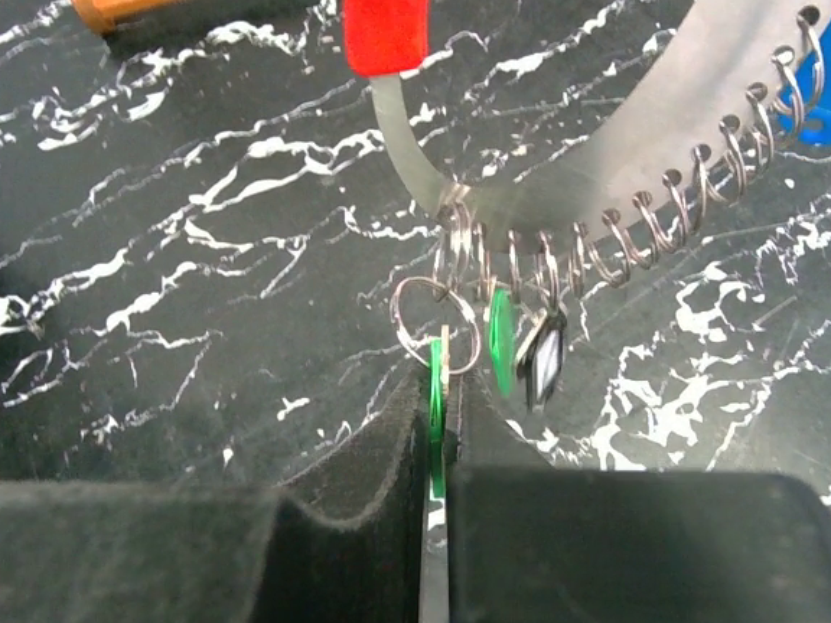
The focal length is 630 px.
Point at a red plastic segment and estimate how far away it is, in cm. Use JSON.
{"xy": [387, 29], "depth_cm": 13.0}
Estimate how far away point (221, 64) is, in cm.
39.4
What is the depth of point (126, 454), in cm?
28.3
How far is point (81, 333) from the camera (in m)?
0.31
